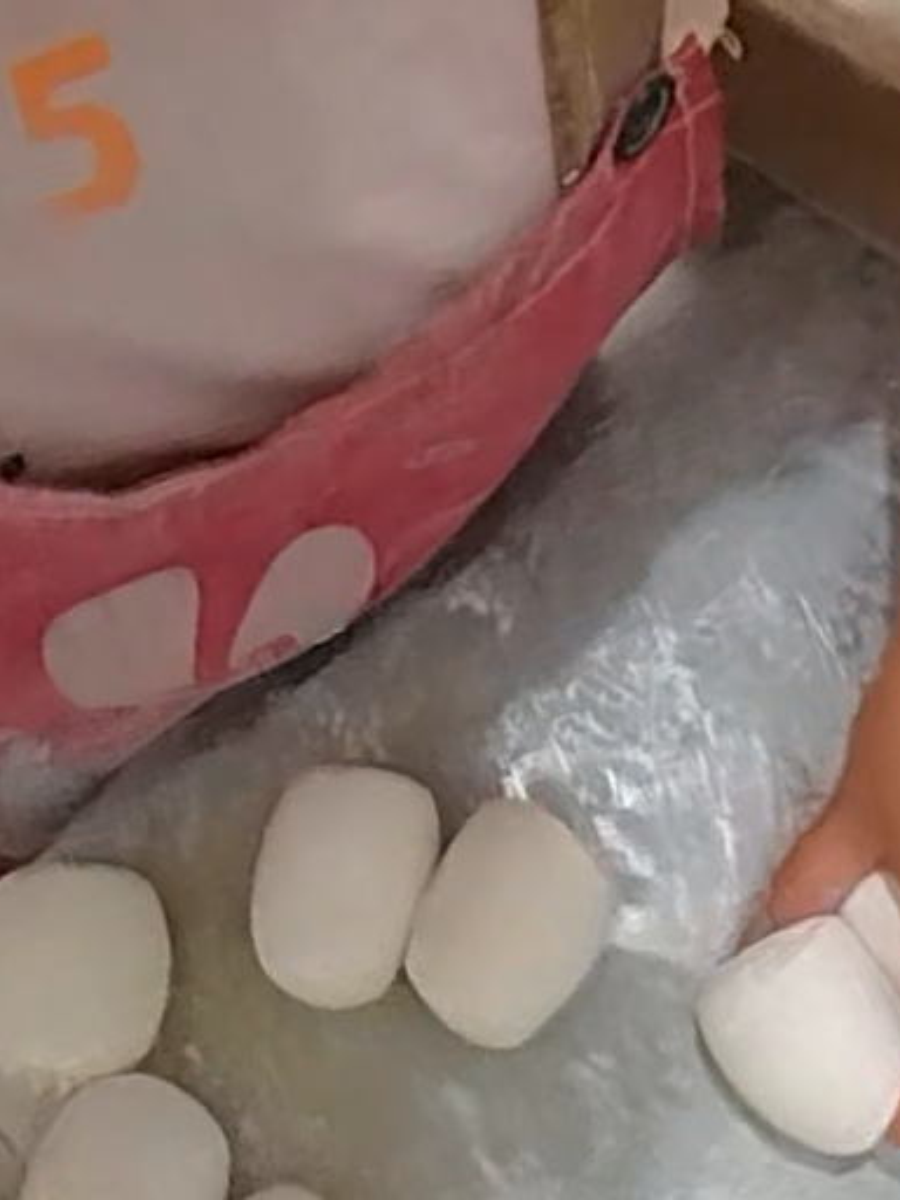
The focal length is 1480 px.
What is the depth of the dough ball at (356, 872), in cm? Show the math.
Opposite edges: (343, 764), (343, 1010)
True size ≈ 7.2 cm
Size in the image = 1010 − 764 = 246 px
Distance = focal length × true size ÷ size in the image = 1480 × 7.2 ÷ 246 = 43.3 cm
